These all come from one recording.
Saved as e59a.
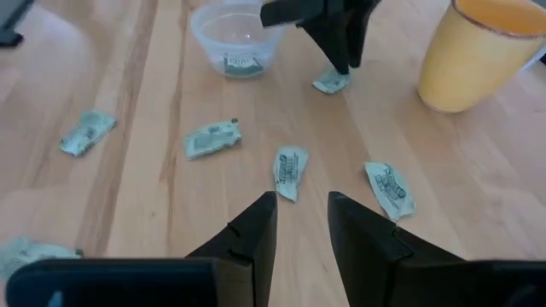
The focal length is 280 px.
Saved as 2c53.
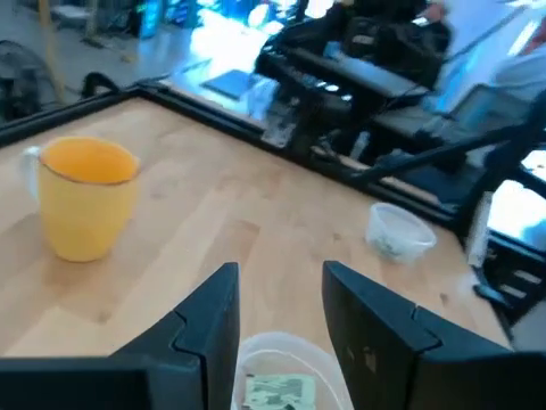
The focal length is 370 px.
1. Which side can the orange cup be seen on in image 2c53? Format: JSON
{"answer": "left"}
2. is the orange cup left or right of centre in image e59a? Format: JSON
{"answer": "right"}
